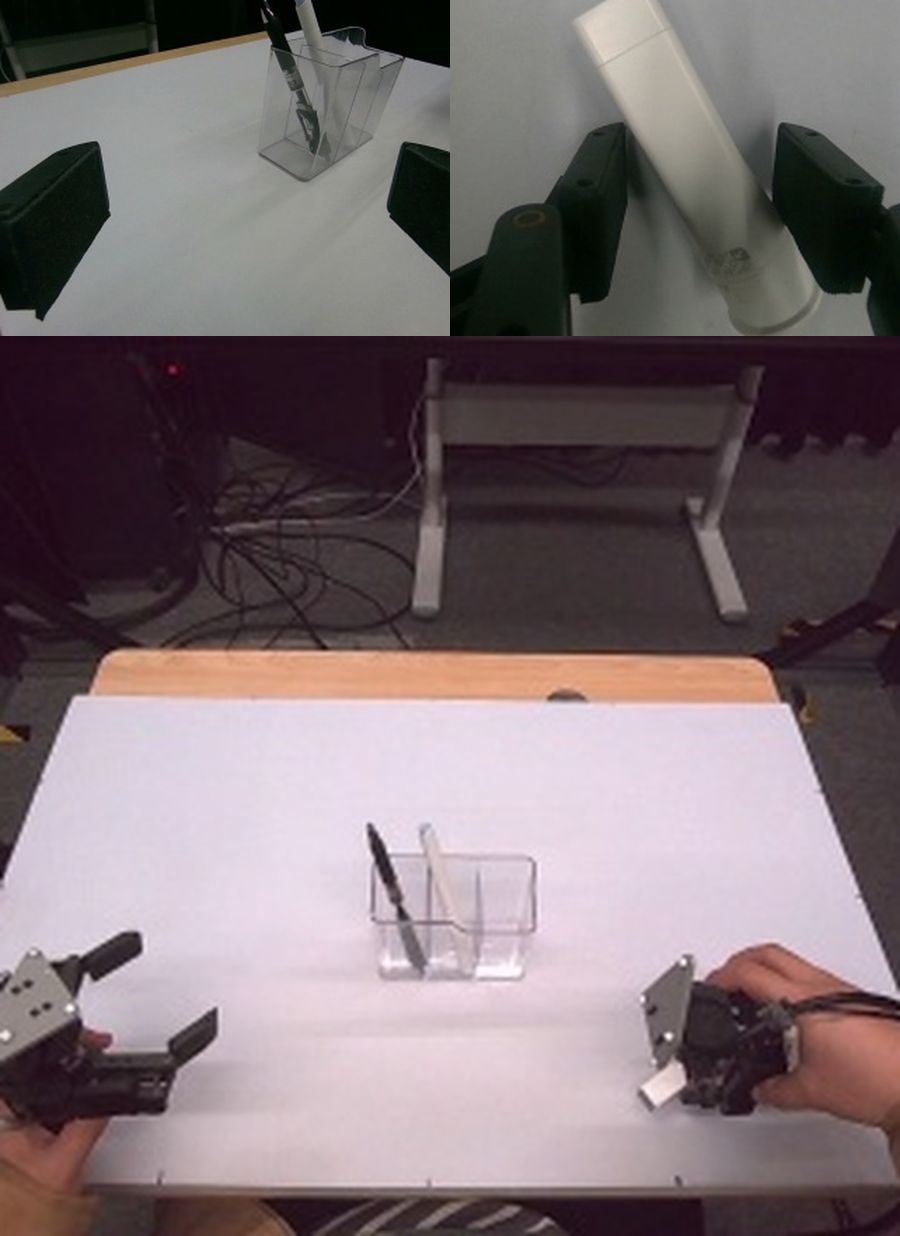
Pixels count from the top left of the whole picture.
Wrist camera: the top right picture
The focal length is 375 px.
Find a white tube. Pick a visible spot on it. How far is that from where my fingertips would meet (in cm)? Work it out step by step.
Where the fingertips would meet: at (690, 157), depth: about 11.2 cm
White tube: at (683, 164), depth: about 8.6 cm
Forward = object depth - fingertip depth = 8.6 - 11.2 = -2.6 cm
Right of the fingertips: about -0.4 cm
Down from the fingertips: about 0.0 cm
Straight-line distance = sqrt(forward^2 + right^2 + down^2) = sqrt((-2.6)^2 + (-0.4)^2 + 0.0^2) = 2.6 cm
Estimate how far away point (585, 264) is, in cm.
6.8
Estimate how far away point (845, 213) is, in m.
0.063
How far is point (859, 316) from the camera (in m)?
0.115
